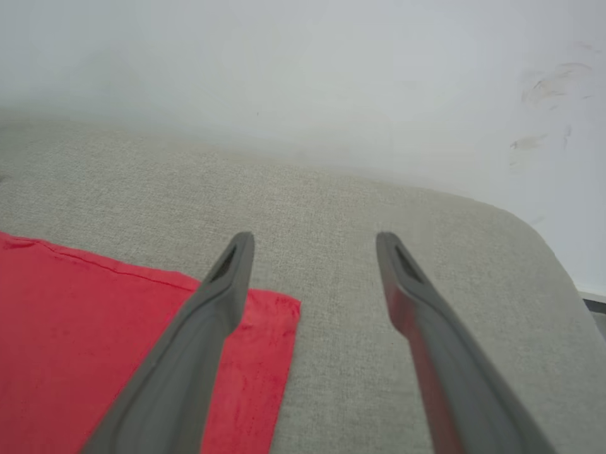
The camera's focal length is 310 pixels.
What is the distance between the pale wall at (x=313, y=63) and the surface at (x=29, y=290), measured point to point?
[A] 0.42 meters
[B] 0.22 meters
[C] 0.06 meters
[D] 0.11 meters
A

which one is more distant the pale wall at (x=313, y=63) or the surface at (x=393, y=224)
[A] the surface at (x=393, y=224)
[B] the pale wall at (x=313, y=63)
B

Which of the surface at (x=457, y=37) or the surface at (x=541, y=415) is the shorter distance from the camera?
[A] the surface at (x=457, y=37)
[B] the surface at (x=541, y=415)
B

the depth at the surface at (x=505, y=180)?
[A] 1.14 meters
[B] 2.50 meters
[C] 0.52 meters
C

